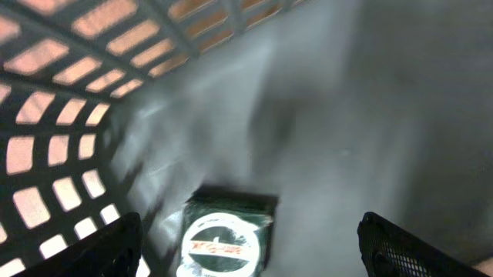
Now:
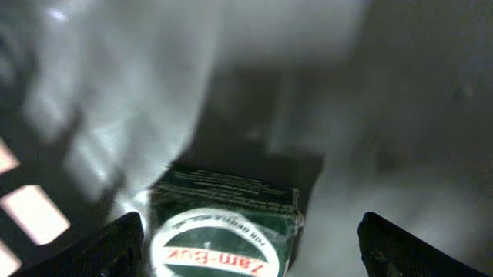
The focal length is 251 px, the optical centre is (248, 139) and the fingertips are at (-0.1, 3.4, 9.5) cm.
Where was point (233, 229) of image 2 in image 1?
[232, 227]
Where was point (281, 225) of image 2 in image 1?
[260, 221]
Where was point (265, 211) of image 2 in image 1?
[250, 213]
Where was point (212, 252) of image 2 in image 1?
[219, 244]
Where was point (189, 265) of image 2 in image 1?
[204, 254]
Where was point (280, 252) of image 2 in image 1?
[259, 240]
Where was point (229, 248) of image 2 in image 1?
[229, 240]
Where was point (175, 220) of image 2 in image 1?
[198, 222]
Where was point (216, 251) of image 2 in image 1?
[221, 243]
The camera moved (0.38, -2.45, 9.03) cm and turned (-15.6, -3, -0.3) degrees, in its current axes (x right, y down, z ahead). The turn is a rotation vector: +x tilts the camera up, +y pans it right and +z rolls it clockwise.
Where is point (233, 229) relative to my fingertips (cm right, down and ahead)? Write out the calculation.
Same point in image 1: (232, 227)
Lens distortion: small
Corrected for the turn = (232, 227) rotated by (15.6, 3, 0.3) degrees = (245, 155)
Shift in y = 155 - 229 = -74 px
Pixels from centre = 155 - 139 = 16 px
Depth = (focal length * move down - pixels from centre * move ahead) / shift = (251 * (-2.45) - 16 * 9.03) / (-74) = (-614.95 - 144.48) / (-74) = -759.43 / (-74) = 10.3 cm
Right of the camera = (x - centre x) * depth / focal length = (233 - 248) * 10.3 / 251 = -0.6 cm
Down from the camera = (y - centre y) * depth / focal length = (229 - 139) * 10.3 / 251 = 3.7 cm
From the fingertips = (right, down, depth) - fingertips = (-0.6, 3.7, 10.3) - (-0.1, 3.4, 9.5) = (-0.5, 0.3, 0.8) cm
Would the fingertips close on that exact spot? maybe
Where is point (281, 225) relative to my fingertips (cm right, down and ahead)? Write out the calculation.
Same point in image 1: (260, 221)
Lens distortion: small
Corrected for the turn = (260, 221) rotated by (15.6, 3, 0.3) degrees = (272, 150)
Shift in y = 150 - 225 = -75 px
Pixels from centre = 150 - 139 = 11 px
Depth = (focal length * move down - pixels from centre * move ahead) / shift = (251 * (-2.45) - 11 * 9.03) / (-75) = (-614.95 - 99.33) / (-75) = -714.28 / (-75) = 9.5 cm
Right of the camera = (x - centre x) * depth / focal length = (281 - 248) * 9.5 / 251 = 1.2 cm
Down from the camera = (y - centre y) * depth / focal length = (225 - 139) * 9.5 / 251 = 3.3 cm
From the fingertips = (right, down, depth) - fingertips = (1.2, 3.3, 9.5) - (-0.1, 3.4, 9.5) = (1.3, -0.1, 0.0) cm
Would the fingertips close on that exact spot? yes
